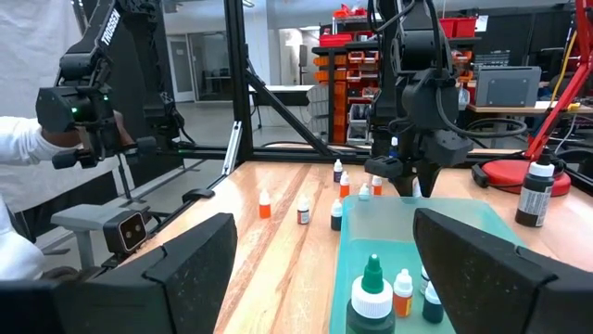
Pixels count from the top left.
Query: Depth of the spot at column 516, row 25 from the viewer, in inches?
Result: 128
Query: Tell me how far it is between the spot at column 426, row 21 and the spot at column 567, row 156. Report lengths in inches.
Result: 18
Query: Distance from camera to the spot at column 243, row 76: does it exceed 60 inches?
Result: no
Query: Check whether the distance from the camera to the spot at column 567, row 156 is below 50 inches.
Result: yes
